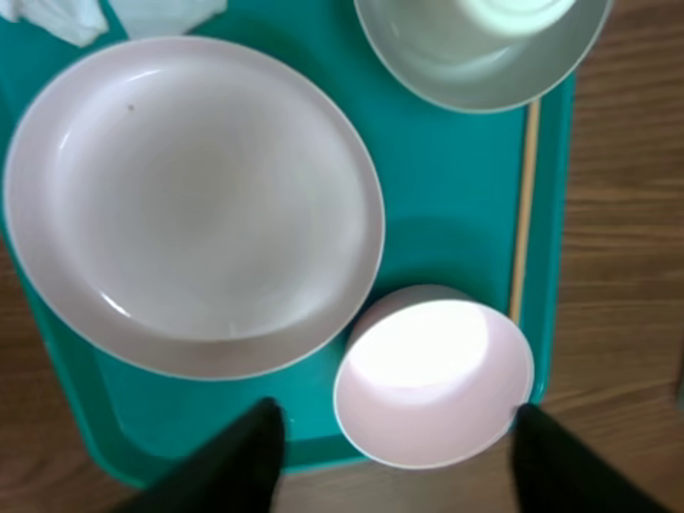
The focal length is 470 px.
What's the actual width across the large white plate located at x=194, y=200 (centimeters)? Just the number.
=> 18.4
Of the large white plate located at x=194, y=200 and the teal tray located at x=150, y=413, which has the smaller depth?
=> large white plate
